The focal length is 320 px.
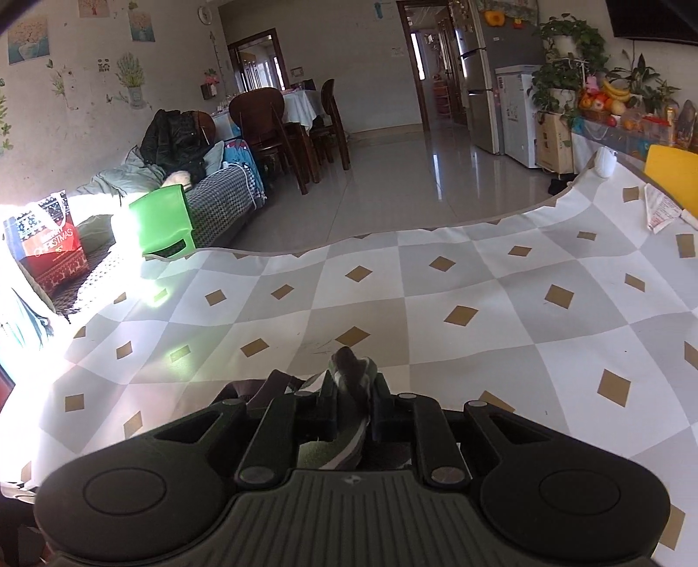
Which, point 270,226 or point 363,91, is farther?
point 363,91

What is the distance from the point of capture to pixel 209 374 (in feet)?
1.58

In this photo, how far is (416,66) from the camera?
3.50 metres

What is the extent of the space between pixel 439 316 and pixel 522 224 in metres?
0.40

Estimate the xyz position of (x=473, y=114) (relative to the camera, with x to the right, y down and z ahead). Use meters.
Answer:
(1.169, -1.791, 2.556)

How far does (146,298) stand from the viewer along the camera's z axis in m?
0.74

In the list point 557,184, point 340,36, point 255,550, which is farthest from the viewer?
point 340,36

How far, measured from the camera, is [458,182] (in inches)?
76.66

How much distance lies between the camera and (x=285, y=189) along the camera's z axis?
7.920 feet

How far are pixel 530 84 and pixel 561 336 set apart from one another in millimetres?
1960

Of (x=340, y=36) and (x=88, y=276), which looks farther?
(x=340, y=36)

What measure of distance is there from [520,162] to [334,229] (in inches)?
60.18

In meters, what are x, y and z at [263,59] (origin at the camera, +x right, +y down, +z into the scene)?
(-1.172, -3.283, 3.354)

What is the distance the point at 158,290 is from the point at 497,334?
0.80 meters

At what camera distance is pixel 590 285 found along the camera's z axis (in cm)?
43.3

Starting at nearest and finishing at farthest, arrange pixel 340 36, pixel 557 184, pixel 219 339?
pixel 219 339 → pixel 557 184 → pixel 340 36

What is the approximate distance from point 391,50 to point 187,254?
4216 mm

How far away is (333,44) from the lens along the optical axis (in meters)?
3.31

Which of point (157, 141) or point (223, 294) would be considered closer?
point (223, 294)

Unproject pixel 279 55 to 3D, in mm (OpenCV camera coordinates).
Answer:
(-949, -3313, 3341)

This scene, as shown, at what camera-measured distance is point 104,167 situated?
52.27 inches

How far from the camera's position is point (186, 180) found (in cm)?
148.9

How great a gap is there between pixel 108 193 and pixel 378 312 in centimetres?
151.7
